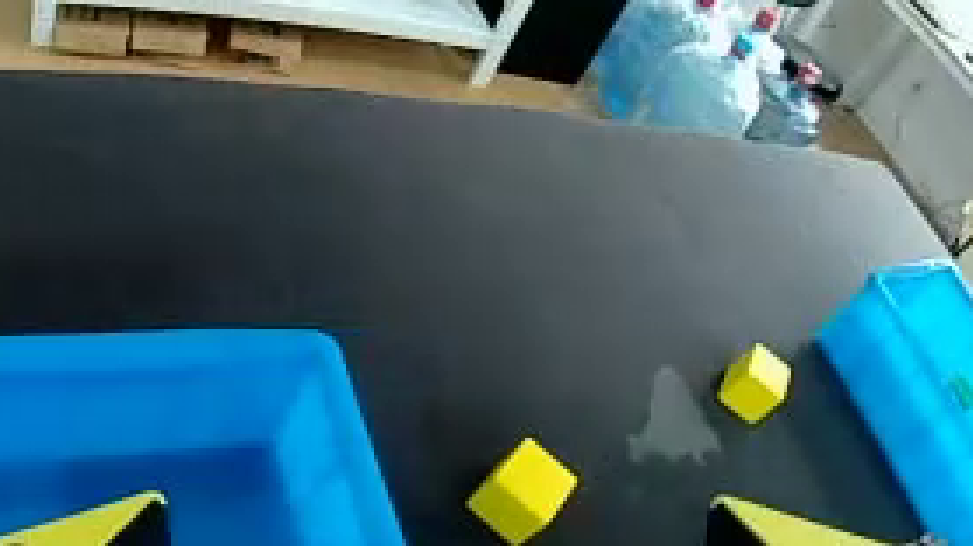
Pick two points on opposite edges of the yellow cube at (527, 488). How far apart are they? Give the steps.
Real size ≈ 3.9 cm
Opposite edges: (493, 526), (555, 459)
Size in pixels = √((555 − 493)² + (526 − 459)²) = 91 px
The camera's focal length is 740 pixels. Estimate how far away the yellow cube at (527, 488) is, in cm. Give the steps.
Distance = focal length × real size / size in pixels = 740 × 3.9 / 91 = 31.7 cm
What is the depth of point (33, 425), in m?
0.224
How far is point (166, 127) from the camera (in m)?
0.383
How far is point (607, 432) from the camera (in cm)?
36.4
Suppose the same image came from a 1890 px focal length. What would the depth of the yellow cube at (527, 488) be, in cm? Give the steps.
Distance = focal length × real size / size in pixels = 1890 × 3.9 / 91 = 81.0 cm
